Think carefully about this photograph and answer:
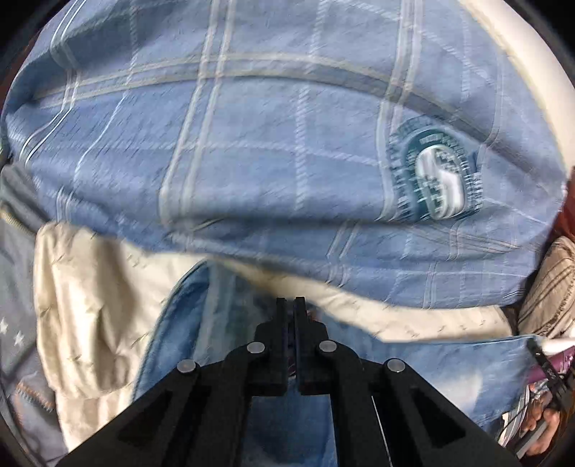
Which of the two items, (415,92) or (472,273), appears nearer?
(415,92)

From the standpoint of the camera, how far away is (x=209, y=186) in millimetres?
119

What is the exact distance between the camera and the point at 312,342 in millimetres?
77

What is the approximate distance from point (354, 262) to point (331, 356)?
161mm

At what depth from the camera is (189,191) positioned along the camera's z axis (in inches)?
4.58

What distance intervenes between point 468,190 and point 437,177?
61 millimetres

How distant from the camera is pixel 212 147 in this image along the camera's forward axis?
0.396 feet

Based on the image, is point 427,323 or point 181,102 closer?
point 181,102

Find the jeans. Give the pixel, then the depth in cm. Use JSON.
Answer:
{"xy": [449, 374], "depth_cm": 22.6}

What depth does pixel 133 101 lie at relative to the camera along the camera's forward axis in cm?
10.5

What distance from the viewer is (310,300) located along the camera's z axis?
228 millimetres

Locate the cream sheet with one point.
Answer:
(90, 287)

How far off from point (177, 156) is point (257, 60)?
92 mm

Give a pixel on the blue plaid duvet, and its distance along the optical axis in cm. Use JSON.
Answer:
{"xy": [270, 144], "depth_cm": 13.1}

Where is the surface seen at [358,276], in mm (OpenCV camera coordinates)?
(76, 31, 221)

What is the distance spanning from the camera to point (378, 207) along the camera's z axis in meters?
0.156

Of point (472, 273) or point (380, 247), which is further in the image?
point (472, 273)

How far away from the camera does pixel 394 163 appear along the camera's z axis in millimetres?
153

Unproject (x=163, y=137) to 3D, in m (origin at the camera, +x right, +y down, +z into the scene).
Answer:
(-0.078, -0.070, 0.112)

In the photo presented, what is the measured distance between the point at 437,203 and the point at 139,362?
0.303m
